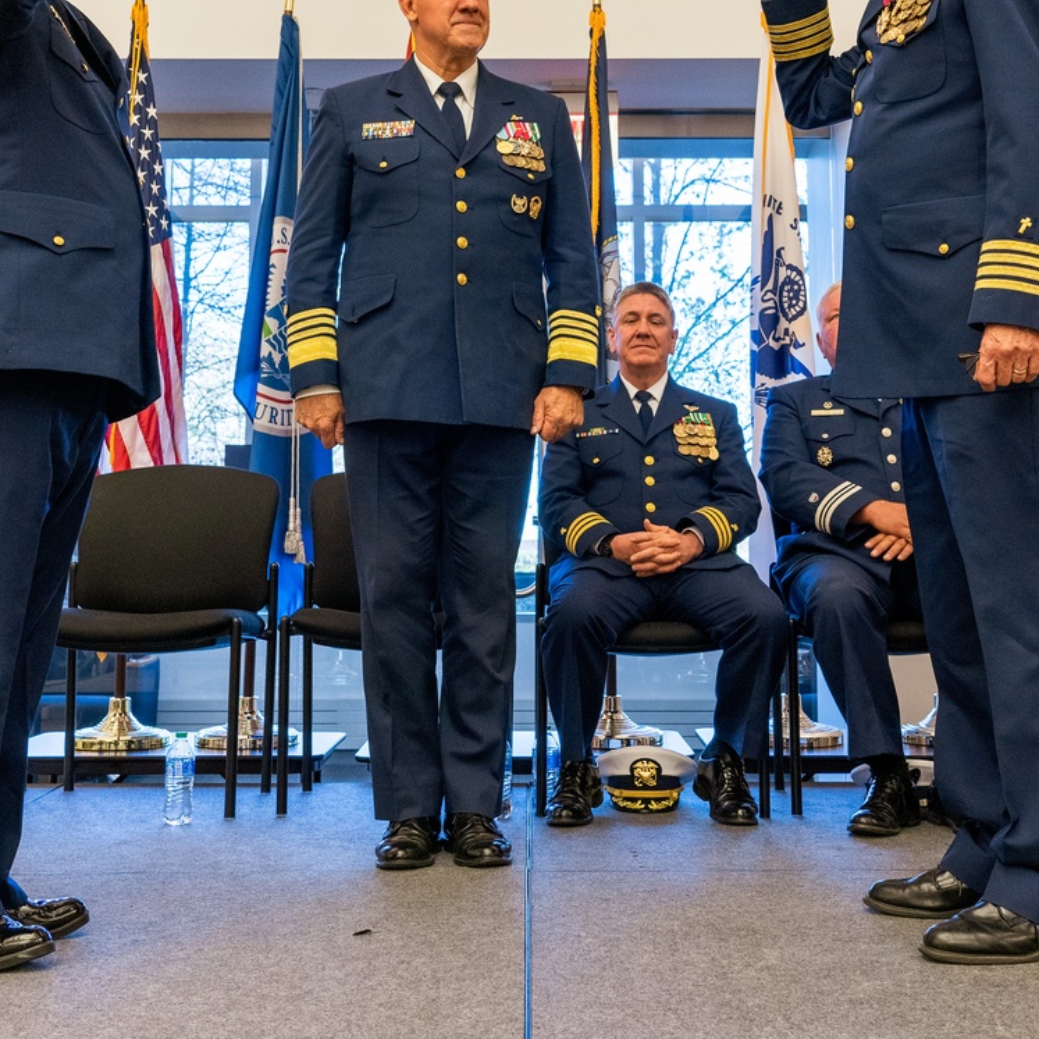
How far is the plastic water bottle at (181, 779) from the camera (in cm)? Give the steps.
Opposite edges: (180, 735), (179, 824)
Physical size ≈ 21.8 cm
Apparent size = sqrt((180 - 179)^2 + (824 - 735)^2) = 89 px
Focal length ≈ 1380 px
Depth = focal length * physical size / apparent size = 1380 * 21.8 / 89 = 338.0 cm
